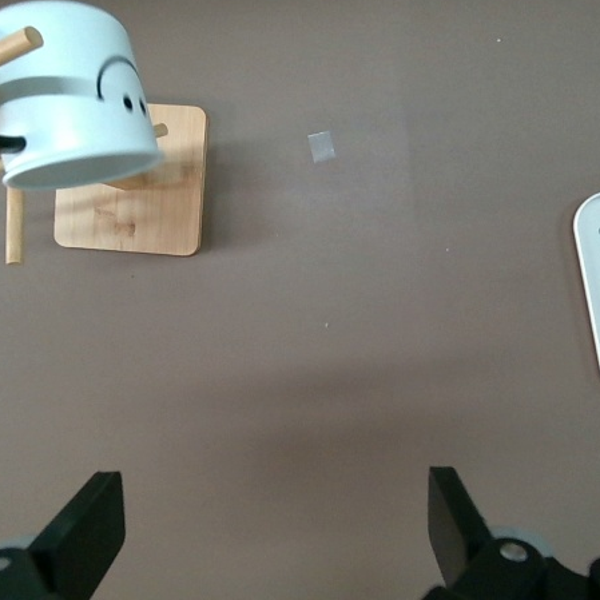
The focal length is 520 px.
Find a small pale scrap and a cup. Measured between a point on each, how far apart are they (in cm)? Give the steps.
Small pale scrap: pixel (321, 142), depth ~ 55.4 cm
Cup: pixel (68, 104), depth ~ 26.6 cm
Gap across the image ~ 14.8 cm
Depth gap = 55.4 - 26.6 = 28.8 cm
Straight-line distance = sqrt(gap across the image**2 + depth gap**2) = sqrt(14.8**2 + 28.8**2) = 32.4 cm
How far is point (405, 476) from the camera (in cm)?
56.6
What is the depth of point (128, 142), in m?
0.285
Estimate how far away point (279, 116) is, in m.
0.554
